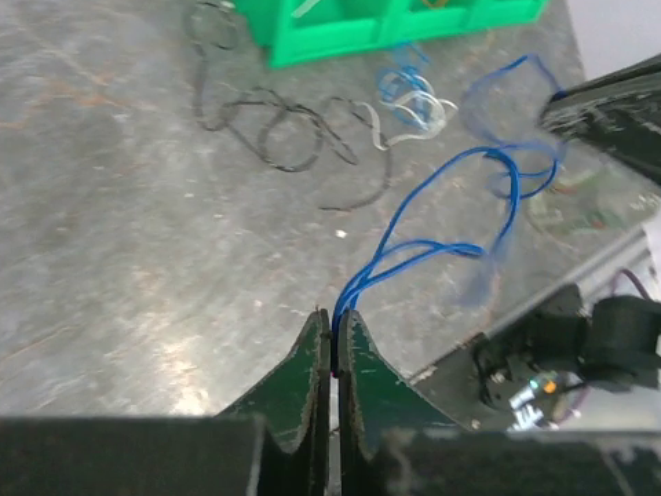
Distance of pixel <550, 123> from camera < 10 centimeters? No.
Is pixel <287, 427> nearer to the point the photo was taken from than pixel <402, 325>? Yes.
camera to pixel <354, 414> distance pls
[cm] 8.3 centimeters.
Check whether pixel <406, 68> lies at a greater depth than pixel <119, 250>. Yes.
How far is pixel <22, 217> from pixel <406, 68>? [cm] 36.3 centimeters.
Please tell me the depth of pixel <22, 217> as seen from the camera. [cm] 33.5 centimeters.
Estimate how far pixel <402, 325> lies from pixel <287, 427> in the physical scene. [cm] 43.4 centimeters.
